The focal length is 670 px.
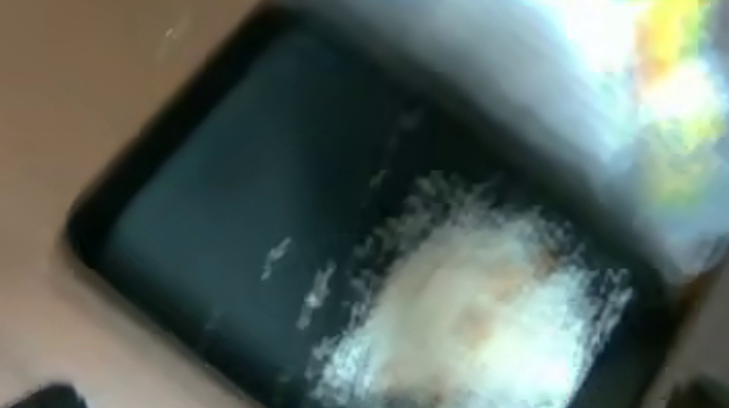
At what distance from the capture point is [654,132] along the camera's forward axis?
0.376 meters

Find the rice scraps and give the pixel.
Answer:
(473,320)

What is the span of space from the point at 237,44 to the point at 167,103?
0.051 m

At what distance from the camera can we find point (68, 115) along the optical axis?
34.7 centimetres

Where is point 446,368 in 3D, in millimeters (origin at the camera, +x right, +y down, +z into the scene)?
(44, 87, 355)

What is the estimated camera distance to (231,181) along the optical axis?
35.6 centimetres

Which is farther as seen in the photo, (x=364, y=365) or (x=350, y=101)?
(x=350, y=101)

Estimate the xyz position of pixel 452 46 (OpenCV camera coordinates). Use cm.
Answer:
(4.8, -8.6, 36.0)

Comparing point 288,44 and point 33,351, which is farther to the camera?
point 288,44

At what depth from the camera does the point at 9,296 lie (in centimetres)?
32.7

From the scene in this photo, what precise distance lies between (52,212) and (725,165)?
1.250ft

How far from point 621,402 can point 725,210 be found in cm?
11.4

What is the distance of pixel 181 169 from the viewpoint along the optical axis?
1.156ft

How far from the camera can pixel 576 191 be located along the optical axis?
0.359 meters

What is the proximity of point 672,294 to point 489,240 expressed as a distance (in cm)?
11.3

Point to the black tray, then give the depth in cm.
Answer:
(206, 220), 35.0 cm

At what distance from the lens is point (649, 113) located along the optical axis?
1.276ft

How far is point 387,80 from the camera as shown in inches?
14.84

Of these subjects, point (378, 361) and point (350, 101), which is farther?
point (350, 101)
